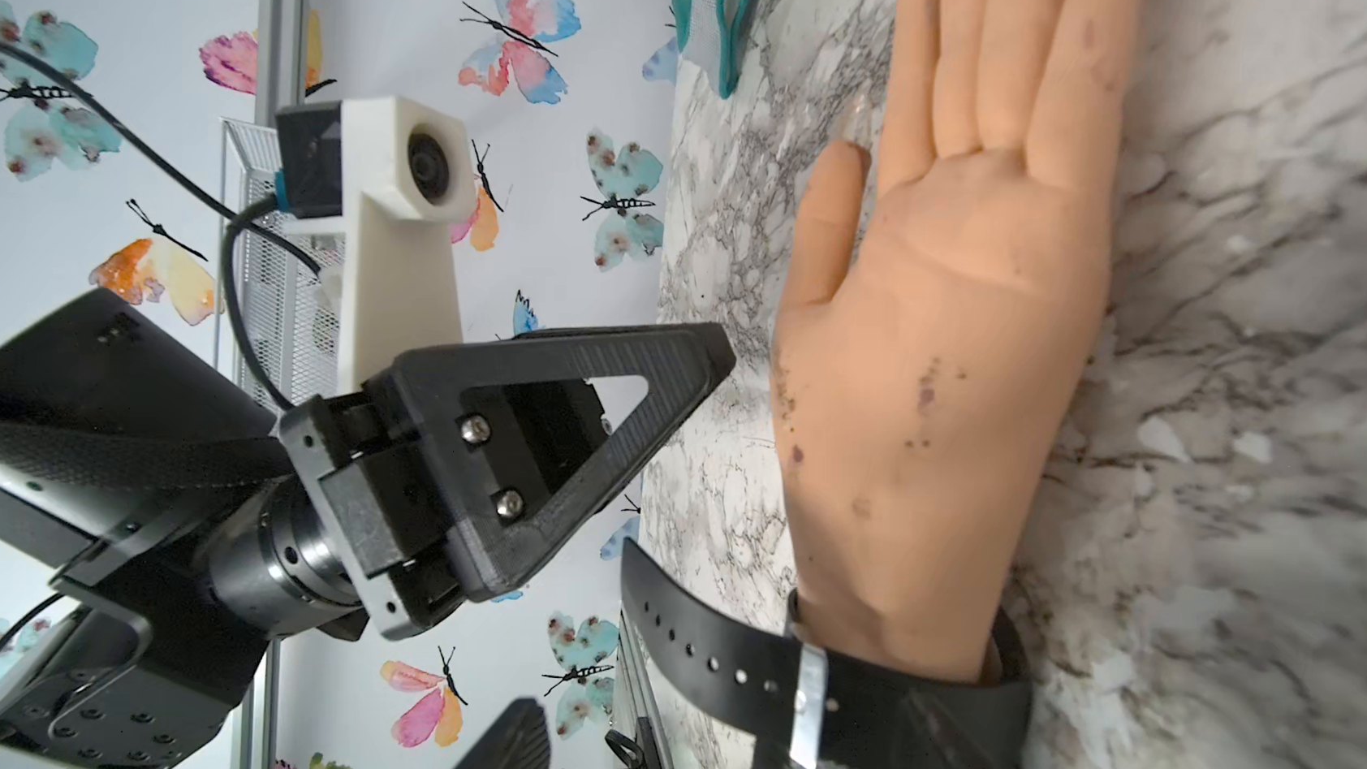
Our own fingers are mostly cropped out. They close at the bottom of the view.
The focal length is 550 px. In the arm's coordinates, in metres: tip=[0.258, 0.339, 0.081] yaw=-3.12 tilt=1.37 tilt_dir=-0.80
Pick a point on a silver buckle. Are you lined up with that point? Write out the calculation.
Silver buckle: pixel (807, 700)
Going straight down, the gripper lands at: (869, 725)
Offset right in the picture ~ -0.006 m
Offset up in the picture ~ 0.004 m
Picture right, in the arm's axes = (cos(yaw), sin(yaw)) = (cos(-3.12), sin(-3.12)) = (-1.000, -0.022)
Picture up, in the arm's axes = (-sin(yaw), cos(yaw)) = (0.022, -1.000)
Move = offset right * picture right + offset up * picture up = -0.006 * (-1.000, -0.022) + 0.004 * (0.022, -1.000) = (0.006, -0.004) m
Goal = tip + move = (0.258, 0.339) + (0.006, -0.004) = (0.264, 0.335) m
Distance to move = sqrt(0.006**2 + (-0.004)**2) = 0.007 m
Lined up (within 0.02 m)? 0.007 < 0.02, so yes
